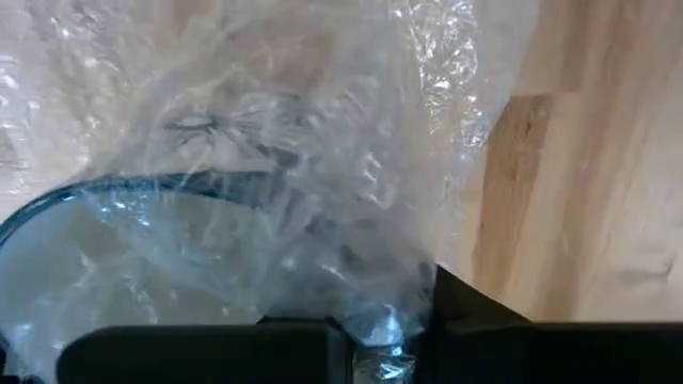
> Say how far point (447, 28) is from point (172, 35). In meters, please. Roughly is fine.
Straight line: 0.11 m.
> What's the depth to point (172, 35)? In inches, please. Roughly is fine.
I'd say 5 in.
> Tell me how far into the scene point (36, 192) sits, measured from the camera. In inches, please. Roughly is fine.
I'd say 6 in.
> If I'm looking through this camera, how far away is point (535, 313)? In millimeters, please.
Estimated at 214 mm.
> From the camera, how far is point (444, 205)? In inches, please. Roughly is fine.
Close to 7 in.
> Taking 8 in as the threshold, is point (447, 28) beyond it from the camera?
nope
